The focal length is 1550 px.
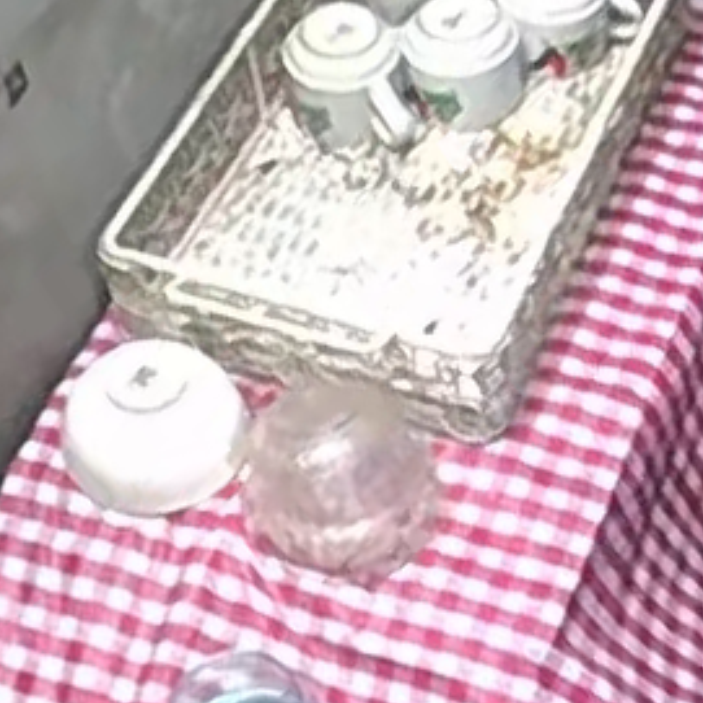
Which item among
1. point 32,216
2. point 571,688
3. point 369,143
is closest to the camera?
point 571,688

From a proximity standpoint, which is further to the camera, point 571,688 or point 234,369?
point 234,369

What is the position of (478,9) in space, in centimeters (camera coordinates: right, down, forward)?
(8.9, -23.6, 108.9)

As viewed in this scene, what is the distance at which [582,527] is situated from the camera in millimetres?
884

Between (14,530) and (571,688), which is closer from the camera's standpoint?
(571,688)

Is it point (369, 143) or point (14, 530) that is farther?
point (369, 143)

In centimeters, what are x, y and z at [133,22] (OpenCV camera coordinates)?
(-13.2, -20.0, 98.2)

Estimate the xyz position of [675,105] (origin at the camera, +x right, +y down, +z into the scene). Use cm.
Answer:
(23.4, -17.8, 112.1)

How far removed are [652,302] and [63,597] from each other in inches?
16.00

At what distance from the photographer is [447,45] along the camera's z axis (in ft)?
3.54

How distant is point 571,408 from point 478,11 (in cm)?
30.9

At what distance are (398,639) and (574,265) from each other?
0.29 meters

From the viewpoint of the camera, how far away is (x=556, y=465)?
916mm

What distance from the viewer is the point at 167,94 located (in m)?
1.04

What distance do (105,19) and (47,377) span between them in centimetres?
21.8

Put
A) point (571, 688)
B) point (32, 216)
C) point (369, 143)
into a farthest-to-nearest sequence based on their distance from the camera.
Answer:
1. point (369, 143)
2. point (32, 216)
3. point (571, 688)

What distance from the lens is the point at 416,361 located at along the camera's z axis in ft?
2.93

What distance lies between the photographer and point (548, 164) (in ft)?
3.51

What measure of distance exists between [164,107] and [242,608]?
0.35 m

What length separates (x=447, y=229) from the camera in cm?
104.4

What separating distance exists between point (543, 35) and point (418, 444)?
1.101 feet

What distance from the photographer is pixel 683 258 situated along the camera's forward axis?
3.310 feet

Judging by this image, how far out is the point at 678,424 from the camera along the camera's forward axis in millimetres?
979
